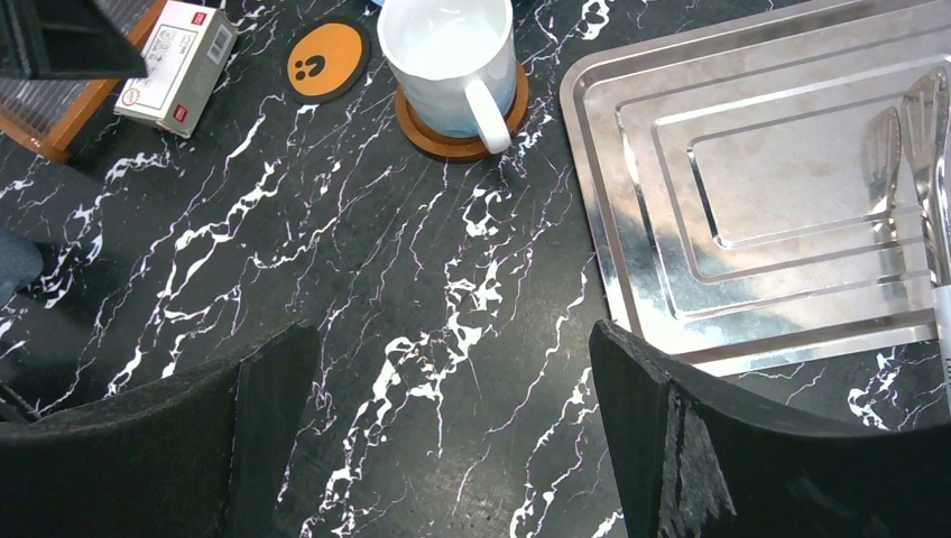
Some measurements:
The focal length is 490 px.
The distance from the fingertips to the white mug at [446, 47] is 9.1 in.
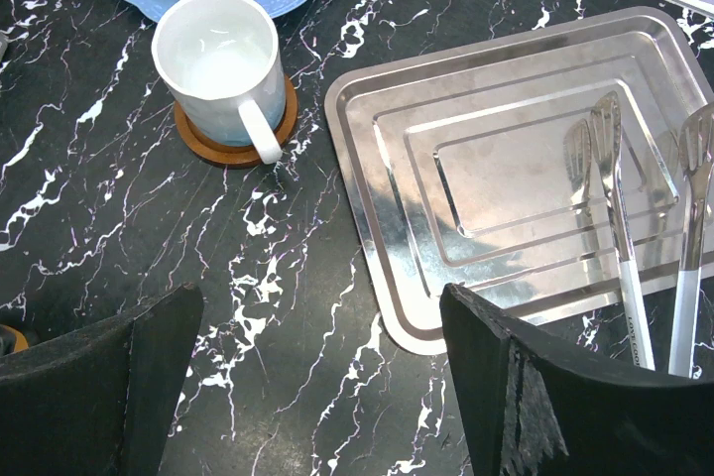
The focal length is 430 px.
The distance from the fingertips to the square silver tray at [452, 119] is 11.7 in.
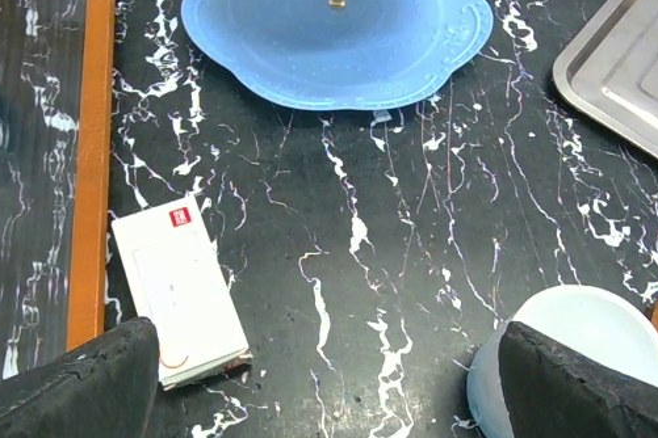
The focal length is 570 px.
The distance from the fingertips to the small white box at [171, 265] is 8.8 in.
